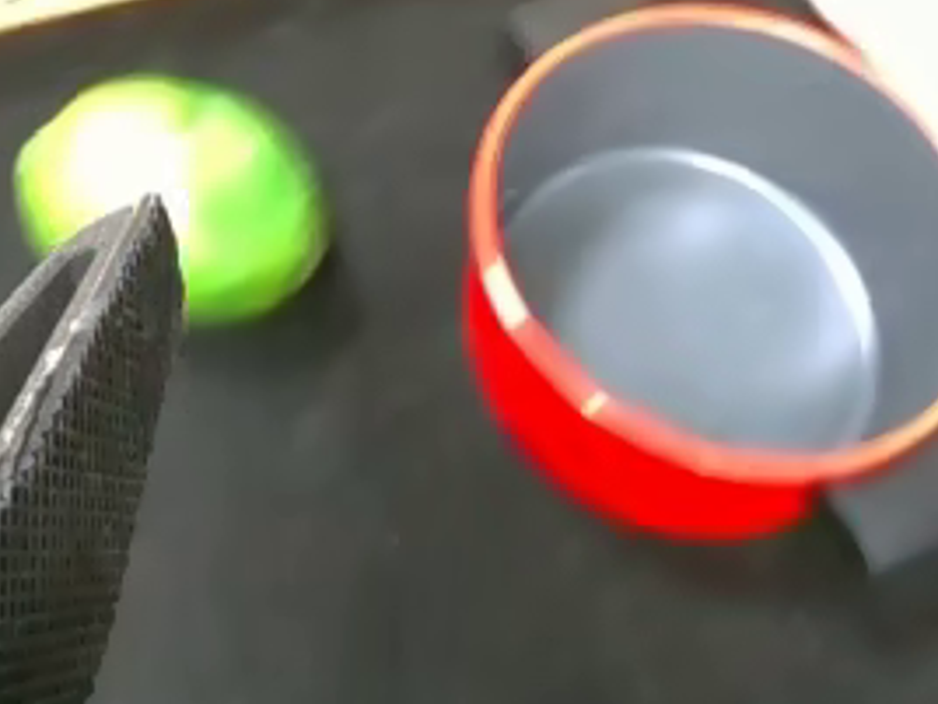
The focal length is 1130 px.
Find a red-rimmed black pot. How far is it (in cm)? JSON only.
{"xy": [740, 271], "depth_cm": 37.6}
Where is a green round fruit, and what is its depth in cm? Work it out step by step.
Position in the image: (155, 134)
Endpoints: (44, 129), (320, 257)
Apparent size = sqrt((320 - 44)^2 + (257 - 129)^2) = 304 px
Real size ≈ 8.2 cm
Depth = focal length * real size / apparent size = 1130 * 8.2 / 304 = 30.5 cm
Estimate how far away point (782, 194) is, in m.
0.388
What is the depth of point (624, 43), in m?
0.337
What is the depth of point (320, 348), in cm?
34.3
